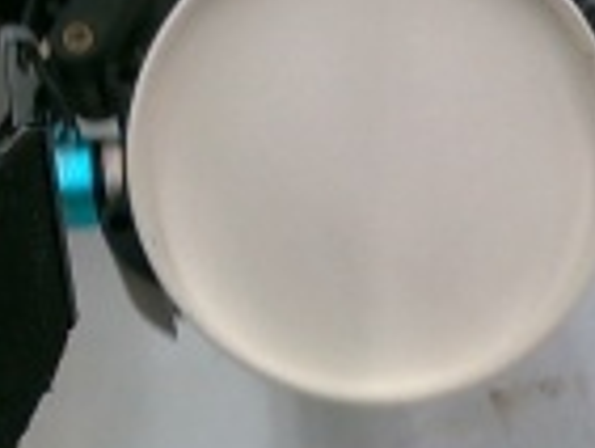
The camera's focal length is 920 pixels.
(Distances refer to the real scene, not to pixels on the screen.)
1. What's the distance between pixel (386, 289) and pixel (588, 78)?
My estimate is 3.1 cm.
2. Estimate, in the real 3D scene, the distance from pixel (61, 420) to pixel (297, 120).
Roughly 20.7 cm in a straight line.
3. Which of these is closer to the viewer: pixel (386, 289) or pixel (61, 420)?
Should be pixel (386, 289).
